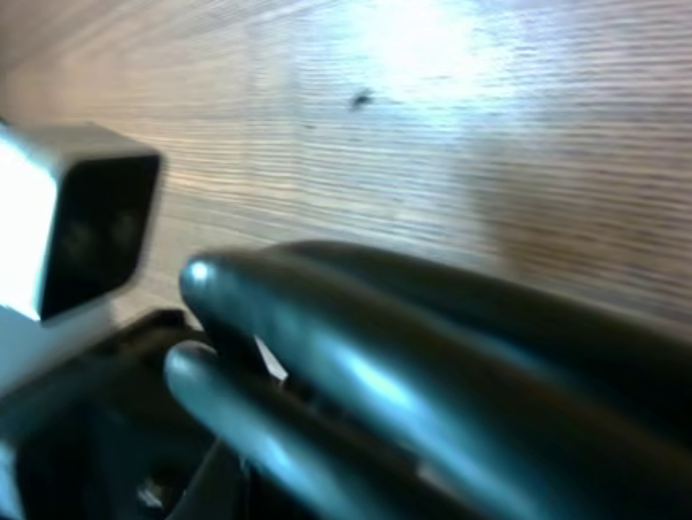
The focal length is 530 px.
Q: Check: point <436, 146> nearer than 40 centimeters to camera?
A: Yes.
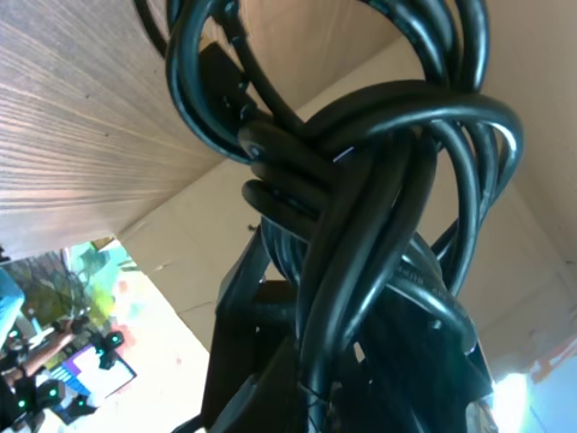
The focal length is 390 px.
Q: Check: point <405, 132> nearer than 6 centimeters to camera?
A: No.
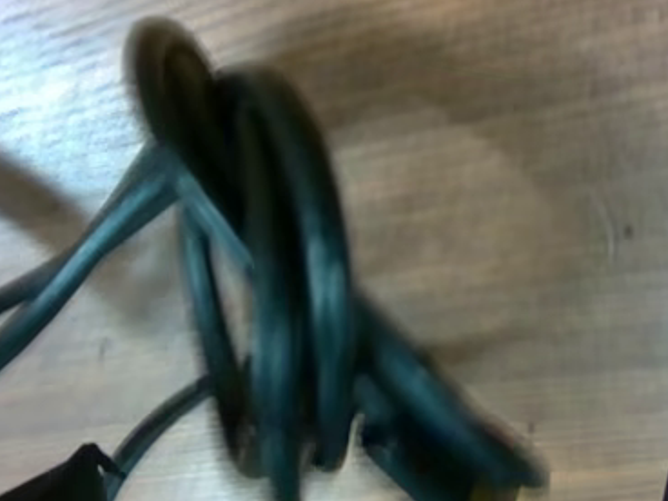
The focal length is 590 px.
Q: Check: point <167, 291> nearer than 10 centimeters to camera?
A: No.
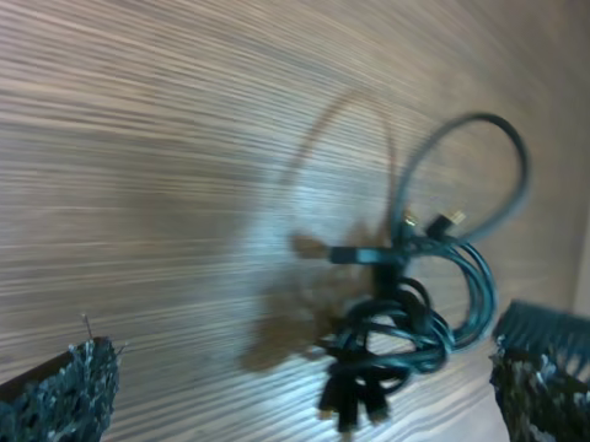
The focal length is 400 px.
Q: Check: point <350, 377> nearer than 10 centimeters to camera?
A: No.
